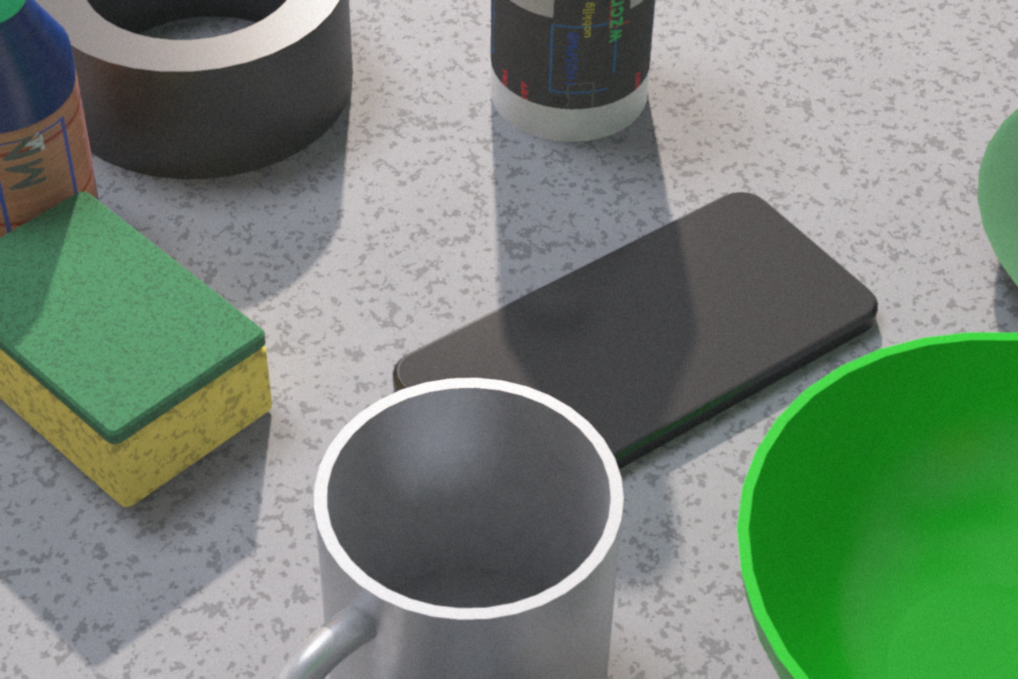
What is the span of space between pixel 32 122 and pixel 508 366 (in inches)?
6.50

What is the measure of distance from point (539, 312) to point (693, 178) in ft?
0.306

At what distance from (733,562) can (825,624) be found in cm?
4.0

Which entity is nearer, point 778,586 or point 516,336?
point 778,586

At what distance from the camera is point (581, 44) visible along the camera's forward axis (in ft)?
2.247

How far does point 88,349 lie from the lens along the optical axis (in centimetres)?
59.5

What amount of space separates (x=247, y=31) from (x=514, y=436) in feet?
0.704

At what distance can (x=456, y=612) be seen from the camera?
47.5cm

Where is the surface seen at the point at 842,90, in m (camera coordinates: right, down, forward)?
(0.123, -0.092, 0.739)

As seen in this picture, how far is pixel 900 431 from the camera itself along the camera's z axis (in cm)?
57.9

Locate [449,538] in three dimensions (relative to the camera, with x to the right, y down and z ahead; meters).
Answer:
(-0.017, 0.057, 0.570)

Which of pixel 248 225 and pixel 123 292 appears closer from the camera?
pixel 123 292

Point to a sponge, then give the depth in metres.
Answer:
(122,350), 0.595 metres

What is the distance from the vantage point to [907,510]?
1.913 feet

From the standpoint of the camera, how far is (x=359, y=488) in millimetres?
530

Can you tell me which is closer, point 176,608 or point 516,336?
point 176,608

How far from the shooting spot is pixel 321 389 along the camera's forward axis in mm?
633

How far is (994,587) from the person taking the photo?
0.578 meters
